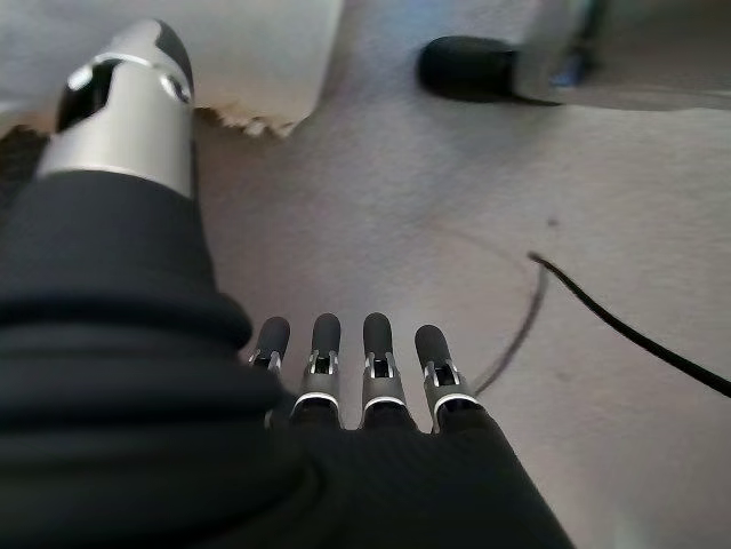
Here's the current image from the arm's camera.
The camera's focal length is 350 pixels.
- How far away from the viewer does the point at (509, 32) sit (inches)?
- 14.4 inches
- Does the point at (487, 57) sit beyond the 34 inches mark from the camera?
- no
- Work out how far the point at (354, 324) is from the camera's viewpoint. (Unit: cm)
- 55.7 centimeters
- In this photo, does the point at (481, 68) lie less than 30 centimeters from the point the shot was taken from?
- no
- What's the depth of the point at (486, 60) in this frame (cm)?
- 37.3 centimeters
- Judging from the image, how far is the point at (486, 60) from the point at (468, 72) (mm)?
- 18 millimeters
